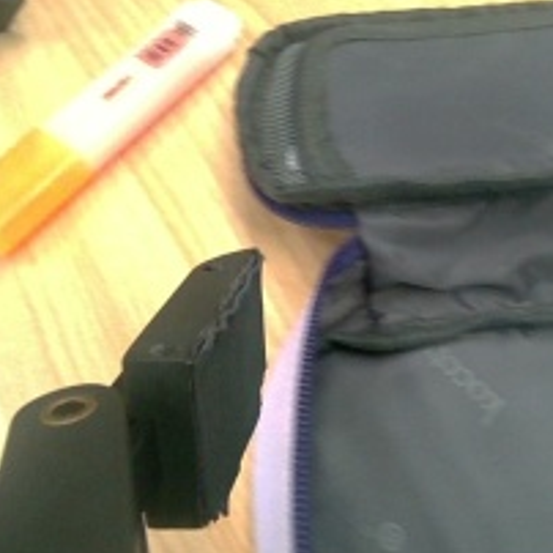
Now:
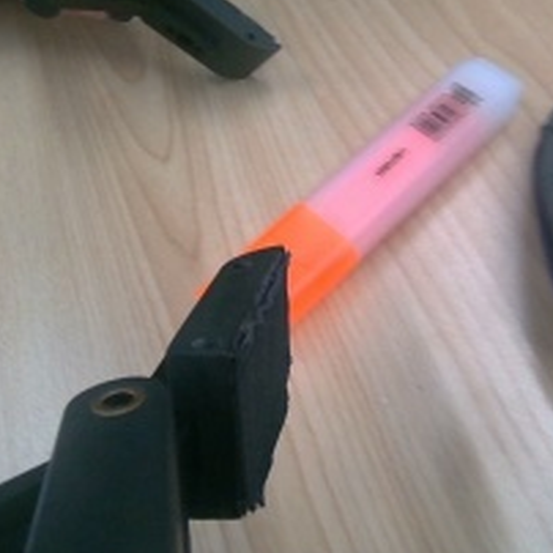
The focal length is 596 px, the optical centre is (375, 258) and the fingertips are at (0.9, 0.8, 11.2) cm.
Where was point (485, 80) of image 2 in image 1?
[204, 15]
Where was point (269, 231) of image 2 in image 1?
[10, 152]
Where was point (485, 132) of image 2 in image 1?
[209, 59]
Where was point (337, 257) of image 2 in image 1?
[69, 168]
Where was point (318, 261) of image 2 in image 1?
[52, 172]
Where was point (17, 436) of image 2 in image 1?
out of view
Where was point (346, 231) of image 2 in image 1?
[76, 145]
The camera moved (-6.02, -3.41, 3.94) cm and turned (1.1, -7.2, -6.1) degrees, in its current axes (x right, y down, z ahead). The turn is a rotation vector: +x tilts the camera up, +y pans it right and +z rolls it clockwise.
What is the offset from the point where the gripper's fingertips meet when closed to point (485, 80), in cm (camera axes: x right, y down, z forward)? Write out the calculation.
Same point in image 1: (204, 15)
Lens distortion: small
With the camera's turn undone = (204, 15) rotated by (-1.1, 7.2, 6.1) degrees = (309, 22)
Disparity in x = 309 - 485 = -176 px
Pixels from centre = 309 - 375 = -66 px
Depth = (focal length · move right - pixels from centre · move ahead) / disparity = (596 · (-6.02) - (-66) · 3.94) / (-176) = (-3587.92 - (-260.04)) / (-176) = -3327.88 / (-176) = 18.9 cm
Right of the camera = (x - centre x) · depth / focal length = (485 - 375) · 18.9 / 596 = 3.5 cm
Down from the camera = (y - centre y) · depth / focal length = (80 - 258) · 18.9 / 596 = -5.6 cm
Offset = (right, down, depth) - fingertips = (3.5, -5.6, 18.9) - (0.9, 0.8, 11.2) = (2.6, -6.4, 7.7) cm
Between the fingers? no
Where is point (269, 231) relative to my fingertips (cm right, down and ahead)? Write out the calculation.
Same point in image 1: (10, 152)
Lens distortion: small
With the camera's turn undone = (10, 152) rotated by (-1.1, 7.2, 6.1) degrees = (119, 138)
Disparity in x = 119 - 269 = -150 px
Pixels from centre = 119 - 375 = -256 px
Depth = (focal length · move right - pixels from centre · move ahead) / disparity = (596 · (-6.02) - (-256) · 3.94) / (-150) = (-3587.92 - (-1008.64)) / (-150) = -2579.28 / (-150) = 17.2 cm
Right of the camera = (x - centre x) · depth / focal length = (269 - 375) · 17.2 / 596 = -3.1 cm
Down from the camera = (y - centre y) · depth / focal length = (231 - 258) · 17.2 / 596 = -0.8 cm
Offset = (right, down, depth) - fingertips = (-3.1, -0.8, 17.2) - (0.9, 0.8, 11.2) = (-4.0, -1.6, 6.0) cm
Between the fingers? no
